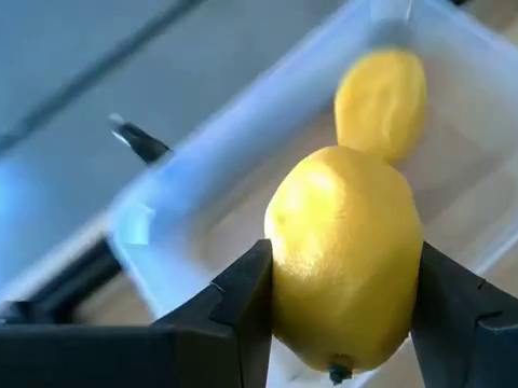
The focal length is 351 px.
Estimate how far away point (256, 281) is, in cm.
7.8
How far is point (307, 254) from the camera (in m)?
0.084
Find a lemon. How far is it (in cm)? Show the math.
Pixel: (346, 259)
Endpoints: (273, 269), (420, 257)
Apparent size = sqrt((420 - 273)^2 + (269 - 257)^2) = 147 px
Actual size ≈ 3.7 cm
Distance = focal length * actual size / apparent size = 351 * 3.7 / 147 = 8.8 cm
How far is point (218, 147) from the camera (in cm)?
19.0
